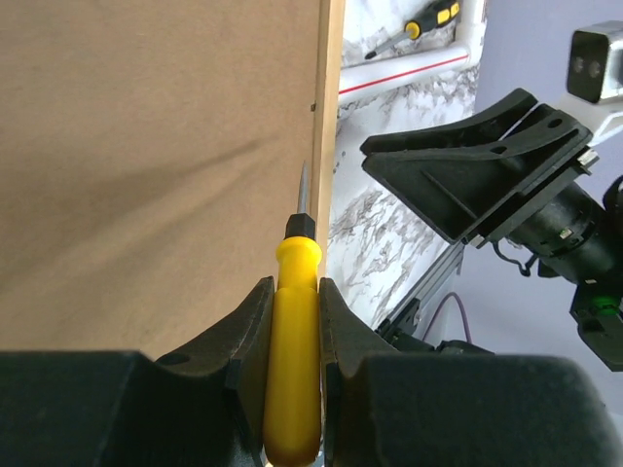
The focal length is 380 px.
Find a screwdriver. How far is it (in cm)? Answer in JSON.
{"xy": [293, 381], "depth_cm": 4.3}
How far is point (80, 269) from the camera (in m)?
0.157
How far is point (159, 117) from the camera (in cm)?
16.0
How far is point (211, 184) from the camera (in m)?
0.197
